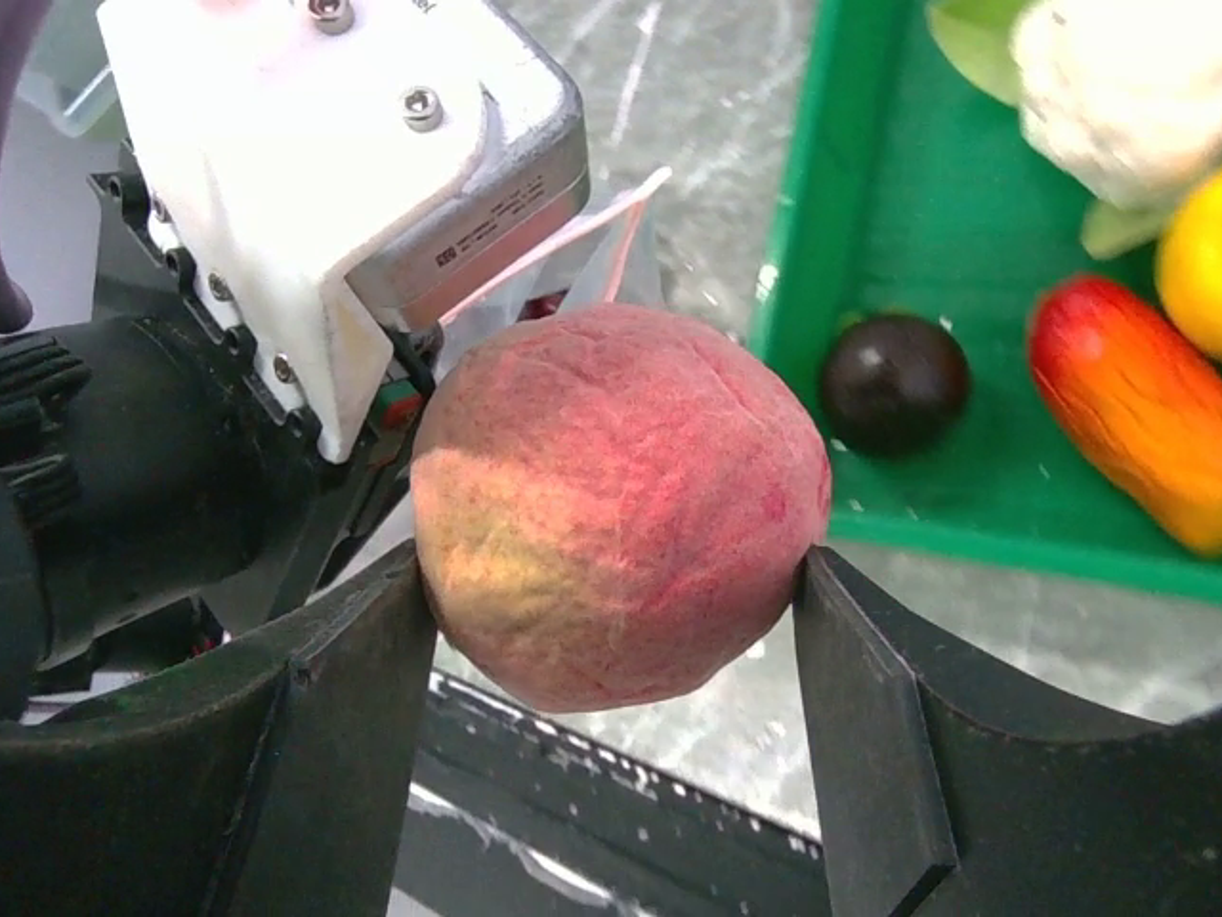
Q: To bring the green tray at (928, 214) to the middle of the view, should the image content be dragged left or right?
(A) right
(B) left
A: (B) left
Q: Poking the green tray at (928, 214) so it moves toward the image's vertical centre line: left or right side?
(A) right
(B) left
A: (A) right
